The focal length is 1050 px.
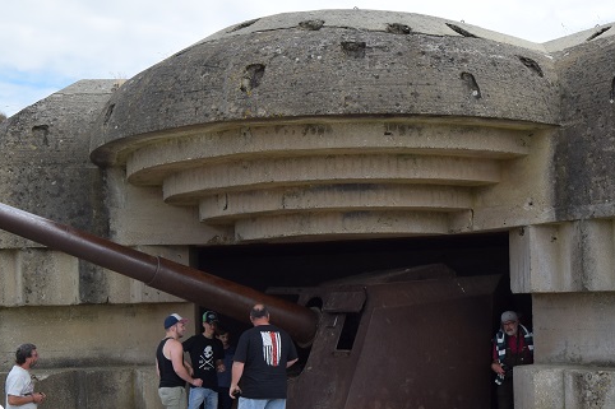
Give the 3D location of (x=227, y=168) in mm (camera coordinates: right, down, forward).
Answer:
(-608, -271, 8111)

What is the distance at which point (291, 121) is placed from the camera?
753cm

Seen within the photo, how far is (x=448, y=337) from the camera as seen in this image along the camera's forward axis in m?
8.56

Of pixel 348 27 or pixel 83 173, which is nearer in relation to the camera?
pixel 348 27

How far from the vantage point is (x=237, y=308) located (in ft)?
27.0

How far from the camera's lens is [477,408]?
28.1ft

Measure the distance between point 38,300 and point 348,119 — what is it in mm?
3474

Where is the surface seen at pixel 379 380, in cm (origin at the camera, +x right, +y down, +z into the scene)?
(56, 137, 811)

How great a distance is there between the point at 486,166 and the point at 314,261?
3.64 metres

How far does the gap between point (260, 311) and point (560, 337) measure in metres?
2.38

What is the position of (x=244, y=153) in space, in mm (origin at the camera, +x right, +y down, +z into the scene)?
(-460, -372, 7754)

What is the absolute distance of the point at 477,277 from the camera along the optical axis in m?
9.13

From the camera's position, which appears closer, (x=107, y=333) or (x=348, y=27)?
(x=348, y=27)

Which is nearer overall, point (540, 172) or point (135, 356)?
point (540, 172)

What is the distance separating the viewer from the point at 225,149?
25.7 feet

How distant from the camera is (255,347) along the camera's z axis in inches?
301

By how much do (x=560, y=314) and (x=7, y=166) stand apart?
4.96 meters

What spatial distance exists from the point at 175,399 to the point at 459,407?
7.51ft

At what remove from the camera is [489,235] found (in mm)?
9538

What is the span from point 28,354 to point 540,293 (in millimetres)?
3935

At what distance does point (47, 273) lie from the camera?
363 inches
